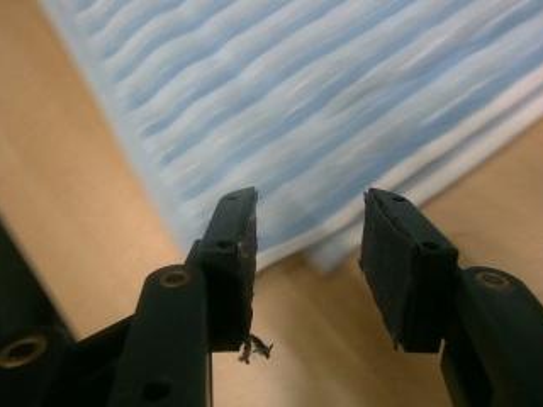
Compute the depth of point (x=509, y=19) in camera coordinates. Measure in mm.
149 millimetres.

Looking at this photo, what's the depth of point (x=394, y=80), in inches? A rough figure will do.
6 inches.

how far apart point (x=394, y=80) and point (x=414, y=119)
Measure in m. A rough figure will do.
0.02 metres.

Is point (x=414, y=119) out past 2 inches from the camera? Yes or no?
Yes.

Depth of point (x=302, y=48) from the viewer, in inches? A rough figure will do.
6 inches.

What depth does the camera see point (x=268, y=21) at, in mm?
173 millimetres.

